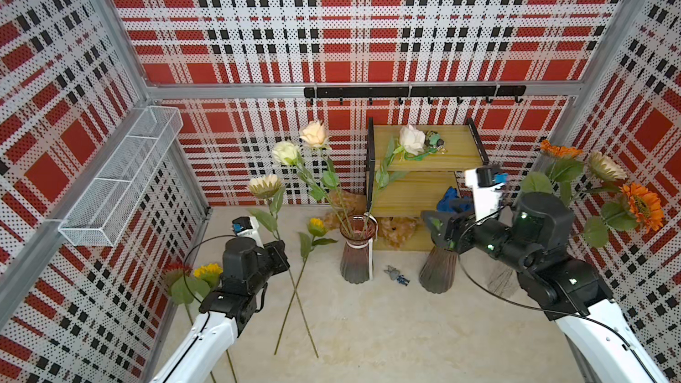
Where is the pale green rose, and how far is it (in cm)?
(285, 152), 80.0 cm
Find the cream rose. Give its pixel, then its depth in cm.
(315, 133), 78.3 cm
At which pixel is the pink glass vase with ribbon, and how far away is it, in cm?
(358, 231), 93.9 cm
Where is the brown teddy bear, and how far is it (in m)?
(392, 230), 1.062 m
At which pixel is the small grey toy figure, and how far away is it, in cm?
(394, 272), 102.8 cm
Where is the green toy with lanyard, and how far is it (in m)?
(434, 142), 0.902 m
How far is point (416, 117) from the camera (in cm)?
101.8
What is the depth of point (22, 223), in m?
0.583
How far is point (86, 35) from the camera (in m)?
0.730
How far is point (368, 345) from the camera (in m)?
0.914
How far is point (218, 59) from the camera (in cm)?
86.7
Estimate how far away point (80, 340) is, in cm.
70.6
